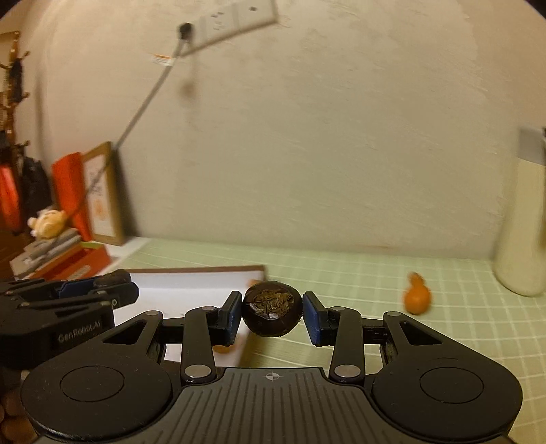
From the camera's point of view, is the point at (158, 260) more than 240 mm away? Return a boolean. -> True
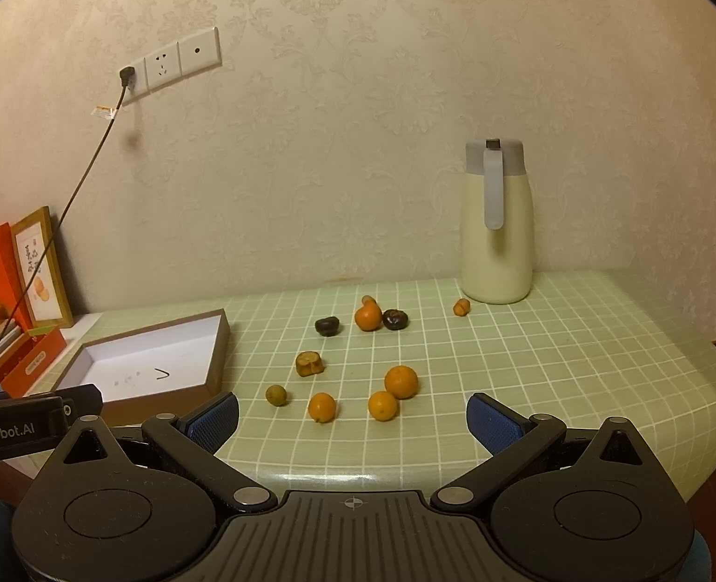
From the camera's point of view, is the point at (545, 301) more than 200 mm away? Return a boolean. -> True
